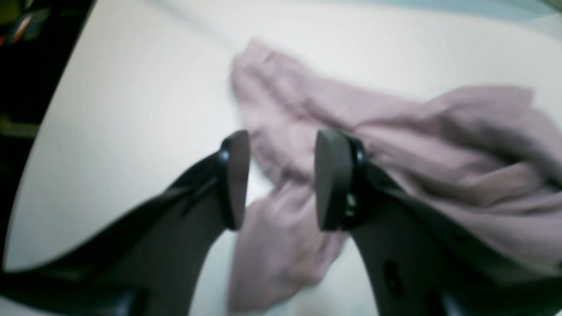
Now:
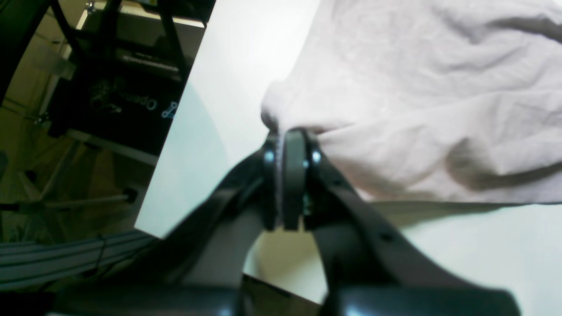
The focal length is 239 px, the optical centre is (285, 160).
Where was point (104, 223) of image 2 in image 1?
out of view
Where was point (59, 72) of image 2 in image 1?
out of view
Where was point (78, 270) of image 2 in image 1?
out of view
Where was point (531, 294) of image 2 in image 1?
out of view
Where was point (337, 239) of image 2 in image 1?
on the gripper
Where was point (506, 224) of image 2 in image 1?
out of view
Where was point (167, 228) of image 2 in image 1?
out of view
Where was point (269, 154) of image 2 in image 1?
on the gripper
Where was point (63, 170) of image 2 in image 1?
out of view
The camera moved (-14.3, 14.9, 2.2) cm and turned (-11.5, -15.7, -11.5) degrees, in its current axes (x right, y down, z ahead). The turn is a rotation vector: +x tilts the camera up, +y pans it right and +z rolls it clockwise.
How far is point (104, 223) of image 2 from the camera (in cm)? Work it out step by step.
Match in image 1: out of view, so can't triangulate
Depth: about 116.6 cm
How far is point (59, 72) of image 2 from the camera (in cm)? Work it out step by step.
Match in image 1: out of view, so can't triangulate
Depth: about 86.6 cm
